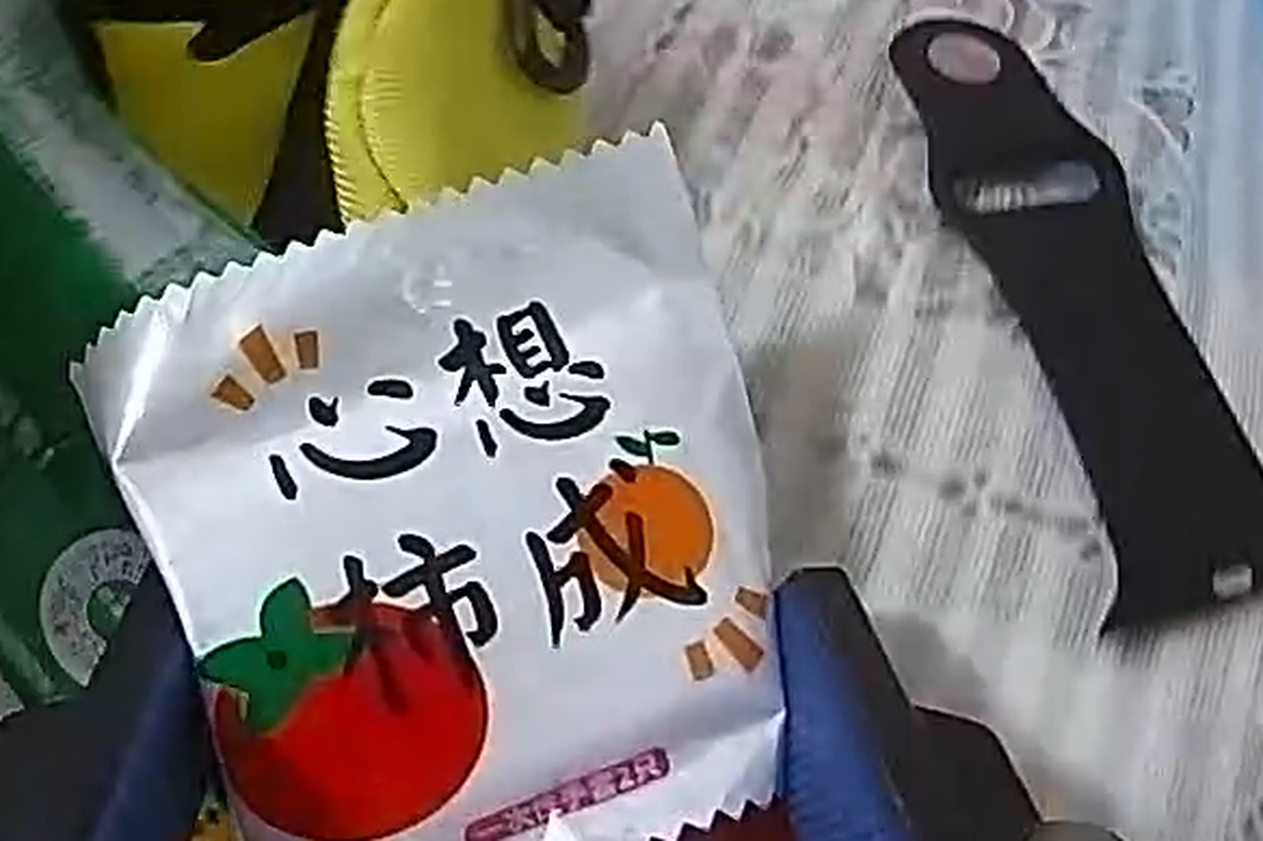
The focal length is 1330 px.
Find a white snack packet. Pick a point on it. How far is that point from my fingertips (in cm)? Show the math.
Where the fingertips would meet: at (508, 624), depth ≈ 12.9 cm
White snack packet: at (440, 470), depth ≈ 11.0 cm
Ahead = object depth - fingertip depth = 11.0 - 12.9 = -1.9 cm
Right of the fingertips ≈ -0.6 cm
Down from the fingertips ≈ -1.9 cm
Distance = sqrt(ahead^2 + right^2 + down^2) = sqrt((-1.9)^2 + (-0.6)^2 + (-1.9)^2) = 2.8 cm
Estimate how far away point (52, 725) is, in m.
0.09
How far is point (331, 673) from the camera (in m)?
0.10
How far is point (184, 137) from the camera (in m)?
0.15
